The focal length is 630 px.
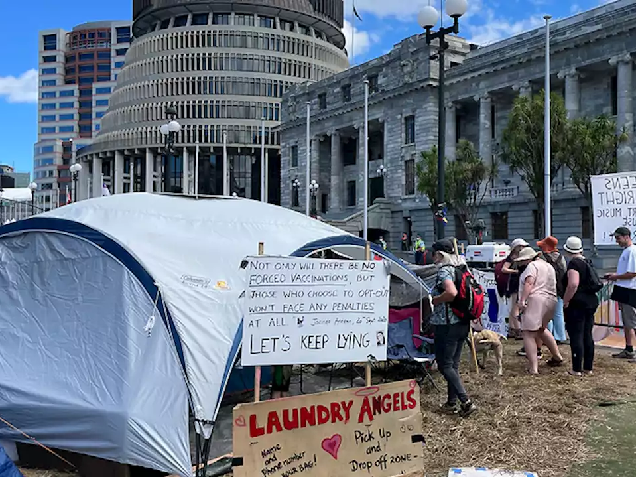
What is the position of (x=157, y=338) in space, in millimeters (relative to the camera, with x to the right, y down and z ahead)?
(-1437, 893, 5694)

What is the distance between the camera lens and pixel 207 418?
17.8 ft

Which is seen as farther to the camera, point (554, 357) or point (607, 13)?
point (607, 13)

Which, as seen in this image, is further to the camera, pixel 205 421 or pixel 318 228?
pixel 318 228

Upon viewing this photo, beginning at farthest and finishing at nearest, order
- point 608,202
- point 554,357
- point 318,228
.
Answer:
1. point 608,202
2. point 554,357
3. point 318,228

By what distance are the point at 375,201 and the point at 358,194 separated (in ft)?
13.8

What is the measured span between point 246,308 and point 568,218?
1589 inches

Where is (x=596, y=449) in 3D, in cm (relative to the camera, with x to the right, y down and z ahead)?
(269, 204, 593)

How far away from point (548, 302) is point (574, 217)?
3515 cm

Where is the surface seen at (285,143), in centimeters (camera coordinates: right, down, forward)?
(-375, -1101, 7300)

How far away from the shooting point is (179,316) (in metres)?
5.74

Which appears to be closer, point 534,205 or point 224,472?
point 224,472

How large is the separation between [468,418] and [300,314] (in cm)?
285

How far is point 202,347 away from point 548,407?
4.11 metres

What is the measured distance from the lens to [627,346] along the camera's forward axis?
9973 mm

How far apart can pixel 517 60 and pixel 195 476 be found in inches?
1739

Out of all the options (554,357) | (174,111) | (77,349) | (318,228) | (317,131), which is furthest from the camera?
(317,131)

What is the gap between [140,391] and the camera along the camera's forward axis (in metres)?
5.46

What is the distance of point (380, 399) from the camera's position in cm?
537

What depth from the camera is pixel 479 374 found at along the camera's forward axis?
8971 millimetres

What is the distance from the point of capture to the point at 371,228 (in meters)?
55.9

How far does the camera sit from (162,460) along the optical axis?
522 cm

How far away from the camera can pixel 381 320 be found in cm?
556
